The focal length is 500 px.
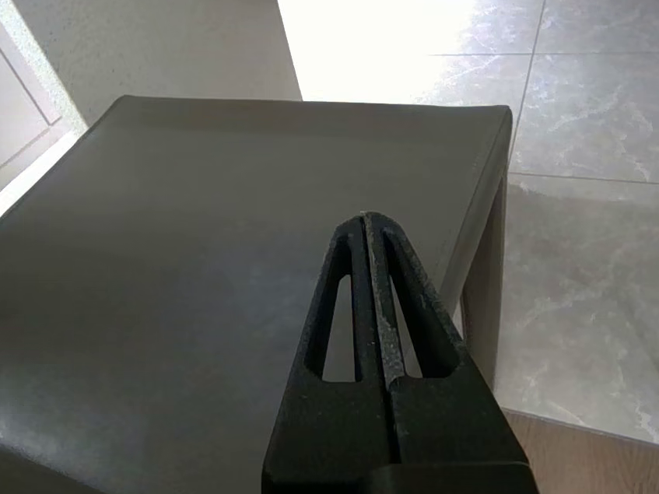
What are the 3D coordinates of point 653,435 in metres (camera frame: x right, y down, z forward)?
(0.483, 0.280, 0.748)

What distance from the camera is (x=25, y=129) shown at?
5.591 ft

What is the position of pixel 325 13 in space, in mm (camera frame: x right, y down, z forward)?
(-17, -975, 2093)

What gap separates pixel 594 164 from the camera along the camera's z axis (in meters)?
1.182

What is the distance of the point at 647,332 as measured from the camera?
2.833ft

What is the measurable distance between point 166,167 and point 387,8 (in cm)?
186.3

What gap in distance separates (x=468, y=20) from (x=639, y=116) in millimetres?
779

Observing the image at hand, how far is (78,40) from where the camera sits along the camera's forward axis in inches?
26.20

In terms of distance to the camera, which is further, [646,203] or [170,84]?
[646,203]

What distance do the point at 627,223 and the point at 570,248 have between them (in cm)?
14.0

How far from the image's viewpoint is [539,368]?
856mm

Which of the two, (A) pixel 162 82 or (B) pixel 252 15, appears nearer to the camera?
(A) pixel 162 82

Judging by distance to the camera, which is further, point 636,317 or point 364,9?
point 364,9

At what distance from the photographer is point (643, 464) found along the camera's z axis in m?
0.725

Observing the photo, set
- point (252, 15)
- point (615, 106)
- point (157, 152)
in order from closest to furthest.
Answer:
point (157, 152) < point (252, 15) < point (615, 106)

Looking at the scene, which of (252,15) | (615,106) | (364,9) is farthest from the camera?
(364,9)

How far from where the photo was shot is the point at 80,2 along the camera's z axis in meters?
0.659

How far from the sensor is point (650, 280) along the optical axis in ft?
3.066

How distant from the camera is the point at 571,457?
0.749 meters

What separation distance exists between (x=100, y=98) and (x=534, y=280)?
2.704ft

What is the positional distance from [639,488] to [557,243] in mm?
480

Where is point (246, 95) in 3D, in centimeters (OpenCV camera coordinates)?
(-17.4, -31.7, 104.7)

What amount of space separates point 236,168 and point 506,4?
1.827 metres
